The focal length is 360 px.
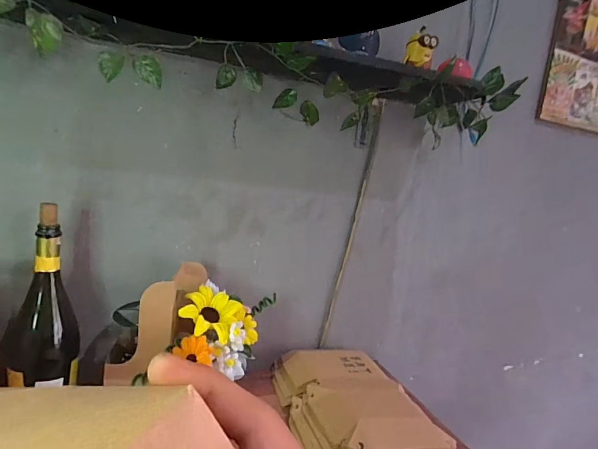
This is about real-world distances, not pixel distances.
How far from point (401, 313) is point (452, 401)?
935 millimetres

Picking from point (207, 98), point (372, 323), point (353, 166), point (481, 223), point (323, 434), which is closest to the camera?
point (323, 434)

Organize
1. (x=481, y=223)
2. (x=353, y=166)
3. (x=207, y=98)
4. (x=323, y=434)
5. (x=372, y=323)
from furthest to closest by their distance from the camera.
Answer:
(x=481, y=223) > (x=372, y=323) > (x=353, y=166) > (x=207, y=98) > (x=323, y=434)

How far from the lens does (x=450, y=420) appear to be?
1527 millimetres

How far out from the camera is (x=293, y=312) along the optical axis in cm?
74.2

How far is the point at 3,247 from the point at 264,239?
0.416m

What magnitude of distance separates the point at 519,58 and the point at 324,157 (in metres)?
0.532

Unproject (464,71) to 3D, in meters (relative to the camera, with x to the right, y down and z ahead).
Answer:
(0.295, -0.273, 0.653)

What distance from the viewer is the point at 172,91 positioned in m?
0.585

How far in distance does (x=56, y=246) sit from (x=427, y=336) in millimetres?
789

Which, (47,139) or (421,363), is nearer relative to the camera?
(47,139)

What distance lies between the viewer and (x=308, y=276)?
0.741 m

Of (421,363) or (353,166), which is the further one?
(421,363)

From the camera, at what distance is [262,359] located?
0.730m

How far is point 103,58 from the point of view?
410 millimetres

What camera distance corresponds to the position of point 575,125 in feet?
3.153

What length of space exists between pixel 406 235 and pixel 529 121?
475 millimetres

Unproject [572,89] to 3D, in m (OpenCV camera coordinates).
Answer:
(0.680, -0.334, 0.914)

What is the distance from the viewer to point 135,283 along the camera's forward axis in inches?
24.33

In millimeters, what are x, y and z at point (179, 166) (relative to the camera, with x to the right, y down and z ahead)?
(-206, -100, 619)

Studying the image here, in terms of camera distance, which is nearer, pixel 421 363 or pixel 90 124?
pixel 90 124

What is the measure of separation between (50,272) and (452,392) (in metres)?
1.525

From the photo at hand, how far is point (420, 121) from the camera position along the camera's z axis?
76.2 cm
